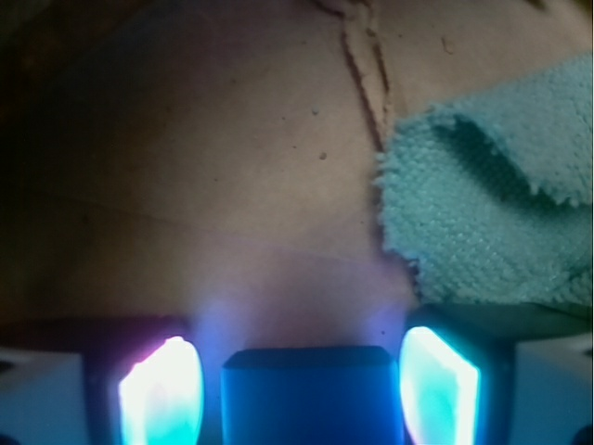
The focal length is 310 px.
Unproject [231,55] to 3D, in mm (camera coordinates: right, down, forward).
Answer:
(-15, -51, 89)

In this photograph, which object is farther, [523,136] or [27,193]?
[27,193]

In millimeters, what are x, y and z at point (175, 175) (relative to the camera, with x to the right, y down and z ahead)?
(-31, -15, 89)

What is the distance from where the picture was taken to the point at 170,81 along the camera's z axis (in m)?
0.090

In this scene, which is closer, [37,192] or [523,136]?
[523,136]

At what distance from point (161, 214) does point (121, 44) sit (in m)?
0.056

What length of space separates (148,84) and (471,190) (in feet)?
0.312

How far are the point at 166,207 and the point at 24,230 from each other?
0.052 metres

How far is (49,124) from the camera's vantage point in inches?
3.70

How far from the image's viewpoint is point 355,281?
0.263 feet

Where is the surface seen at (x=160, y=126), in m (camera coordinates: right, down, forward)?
(-0.036, -0.030, 0.090)

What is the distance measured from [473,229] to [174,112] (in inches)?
3.43

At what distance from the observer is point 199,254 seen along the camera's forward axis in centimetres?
8.6

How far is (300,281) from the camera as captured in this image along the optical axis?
0.269 feet

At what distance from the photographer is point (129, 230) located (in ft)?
0.295

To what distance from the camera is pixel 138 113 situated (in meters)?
0.091

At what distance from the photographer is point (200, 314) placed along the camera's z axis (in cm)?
8.5

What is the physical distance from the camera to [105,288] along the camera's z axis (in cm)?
9.0

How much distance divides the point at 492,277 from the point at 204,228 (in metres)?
0.075

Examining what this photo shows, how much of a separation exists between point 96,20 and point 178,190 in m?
0.059
